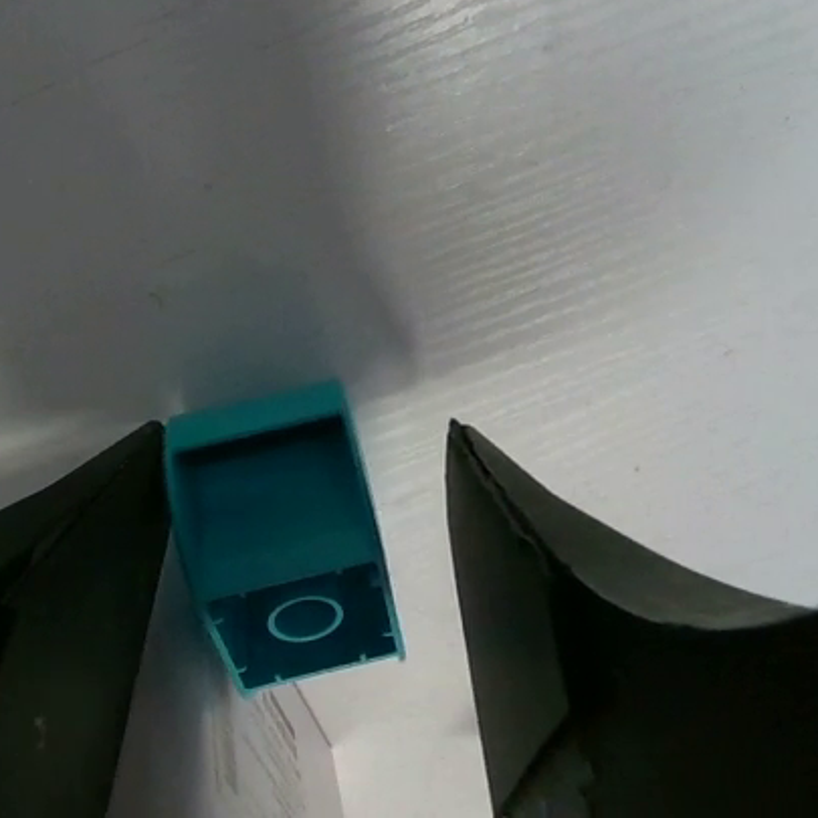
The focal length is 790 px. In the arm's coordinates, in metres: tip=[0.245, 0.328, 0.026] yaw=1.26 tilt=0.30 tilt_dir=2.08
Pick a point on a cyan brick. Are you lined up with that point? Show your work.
Cyan brick: pixel (281, 548)
Going straight down, the gripper lands at: (308, 432)
Gap right in the image: about -0.009 m
Gap up in the image: about 0.000 m
Image right, in the arm's axes = (cos(yaw), sin(yaw)) = (cos(1.26), sin(1.26)) = (0.306, 0.952)
Image up, in the arm's axes = (-sin(yaw), cos(yaw)) = (-0.952, 0.306)
Move = gap right * image right + gap up * image up = -0.009 * (0.306, 0.952) + 0.000 * (-0.952, 0.306) = (-0.003, -0.009) m
Goal = tip + move = (0.245, 0.328) + (-0.003, -0.009) = (0.242, 0.319) m
Length of the move = sqrt((-0.003)^2 + (-0.009)^2) = 0.009 m
Lined up (within 0.02 m)? 0.009 < 0.02, so yes
